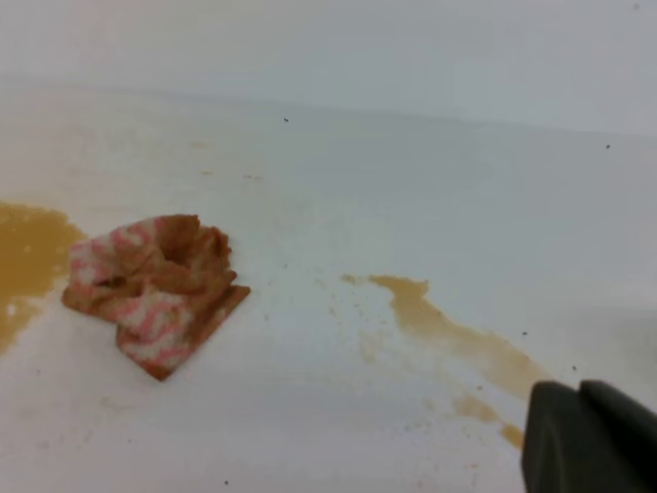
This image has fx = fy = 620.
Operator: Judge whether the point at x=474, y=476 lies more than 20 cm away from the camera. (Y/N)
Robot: Y
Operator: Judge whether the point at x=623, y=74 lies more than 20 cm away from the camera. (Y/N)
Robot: Y
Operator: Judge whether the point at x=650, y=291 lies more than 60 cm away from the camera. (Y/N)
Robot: N
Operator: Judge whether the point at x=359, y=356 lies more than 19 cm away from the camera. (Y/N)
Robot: Y
